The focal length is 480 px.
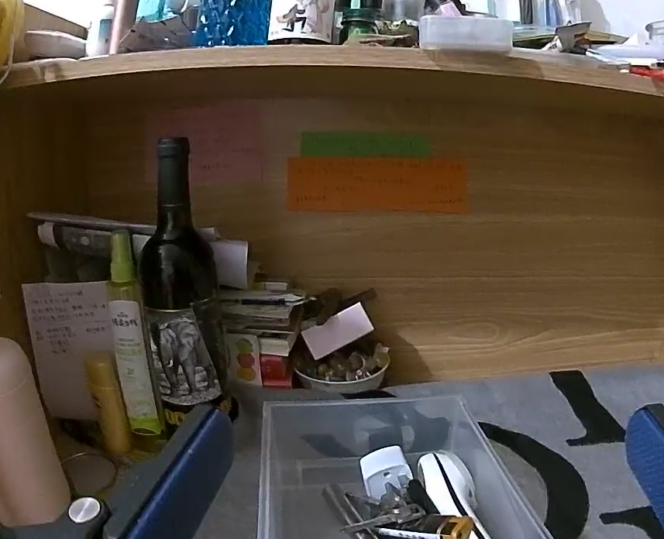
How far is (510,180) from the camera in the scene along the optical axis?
1.743 feet

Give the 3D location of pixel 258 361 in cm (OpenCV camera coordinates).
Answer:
(-7.6, 9.1, 47.4)

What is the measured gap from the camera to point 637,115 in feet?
1.515

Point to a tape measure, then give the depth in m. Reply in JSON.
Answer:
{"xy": [400, 528], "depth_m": 0.291}

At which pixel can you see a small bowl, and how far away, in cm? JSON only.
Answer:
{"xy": [342, 369], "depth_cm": 49.5}

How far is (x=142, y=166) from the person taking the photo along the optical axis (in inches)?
21.35

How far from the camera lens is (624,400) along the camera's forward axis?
456mm

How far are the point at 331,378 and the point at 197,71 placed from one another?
32.1 cm

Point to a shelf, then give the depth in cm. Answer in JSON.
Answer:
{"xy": [400, 72], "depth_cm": 32.5}

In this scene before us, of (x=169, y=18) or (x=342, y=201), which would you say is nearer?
(x=169, y=18)

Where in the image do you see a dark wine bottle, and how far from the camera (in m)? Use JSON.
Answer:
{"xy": [176, 276], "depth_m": 0.379}

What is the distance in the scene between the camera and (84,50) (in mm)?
370

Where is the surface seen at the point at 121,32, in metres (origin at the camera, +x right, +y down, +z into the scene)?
(-0.182, -0.190, 0.330)

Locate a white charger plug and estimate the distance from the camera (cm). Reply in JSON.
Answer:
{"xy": [385, 467], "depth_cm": 34.2}

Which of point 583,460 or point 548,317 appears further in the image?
point 548,317

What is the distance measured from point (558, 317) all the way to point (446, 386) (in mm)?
184

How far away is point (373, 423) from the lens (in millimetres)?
374

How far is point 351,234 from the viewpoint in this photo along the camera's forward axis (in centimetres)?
55.7

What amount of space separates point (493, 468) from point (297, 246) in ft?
1.150

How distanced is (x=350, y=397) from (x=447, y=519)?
21.2 cm

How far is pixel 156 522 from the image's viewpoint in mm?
75

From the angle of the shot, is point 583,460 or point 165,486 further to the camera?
point 583,460
